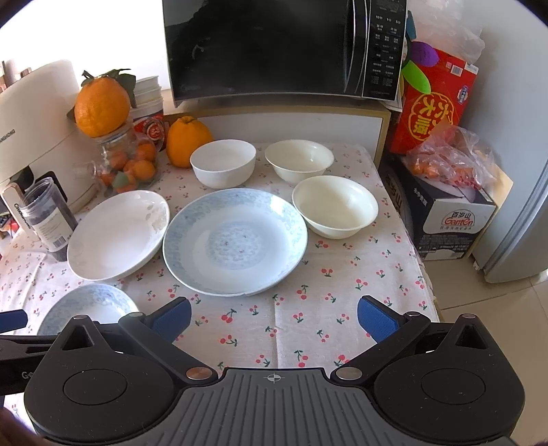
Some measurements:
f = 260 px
Given the red box @ (451, 78), is the blue patterned plate @ (233, 242) left or right of it in the image?
left
Toward the red box @ (451, 78): must the big orange @ (101, 107) shift left or right in the frame?
right
Which way must the big orange @ (101, 107) move to reach the microwave @ (225, 47), left or right?
right
